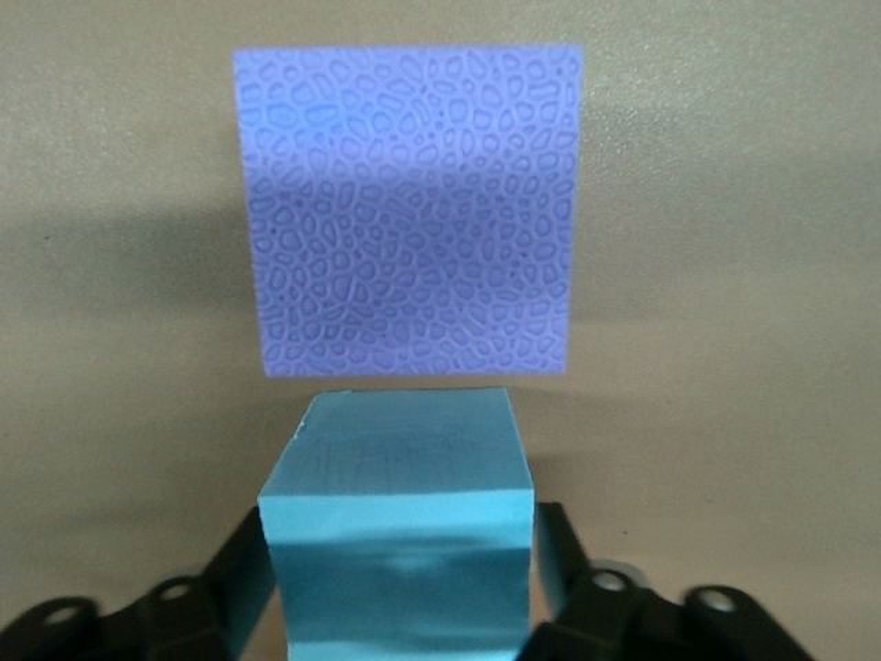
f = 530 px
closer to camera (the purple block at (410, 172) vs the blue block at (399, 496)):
the purple block
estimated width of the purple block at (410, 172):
5.8 cm
